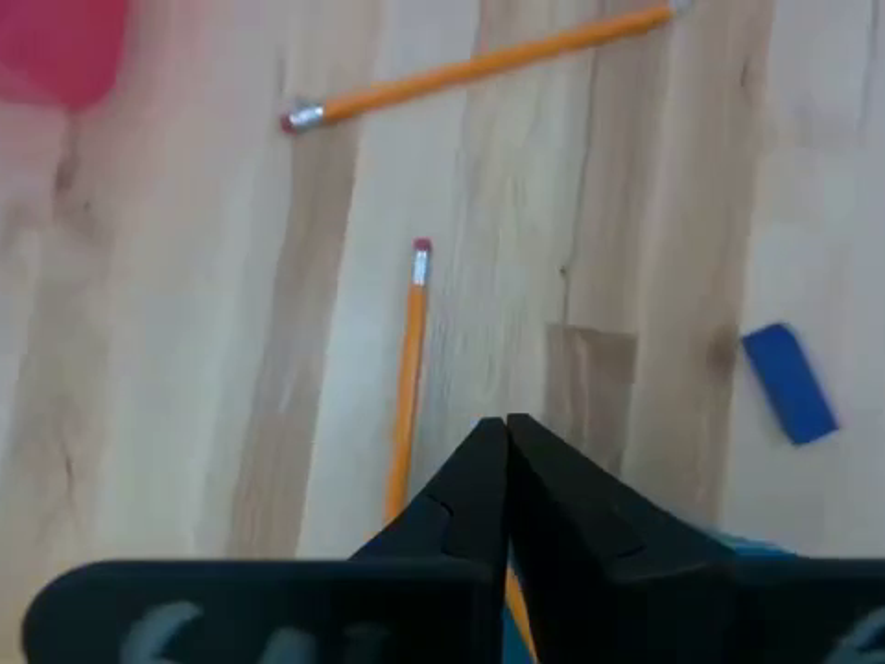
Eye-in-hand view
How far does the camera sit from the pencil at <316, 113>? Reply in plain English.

The range from the camera to the pencil at <316, 113> is 258 millimetres.

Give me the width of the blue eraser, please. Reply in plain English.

A grasp on the blue eraser requires a jaw opening of about 21 millimetres.

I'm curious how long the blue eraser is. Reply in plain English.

The actual length of the blue eraser is close to 50 millimetres.

